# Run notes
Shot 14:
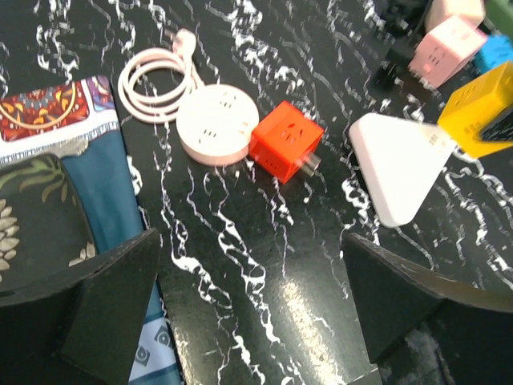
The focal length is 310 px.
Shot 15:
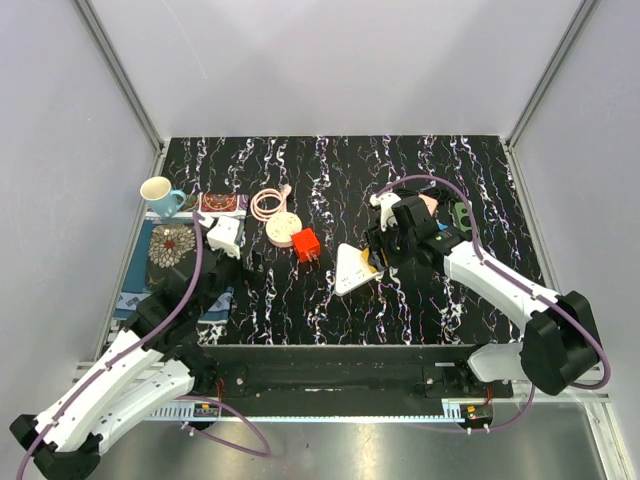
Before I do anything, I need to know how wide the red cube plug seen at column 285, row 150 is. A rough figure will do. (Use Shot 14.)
8 cm
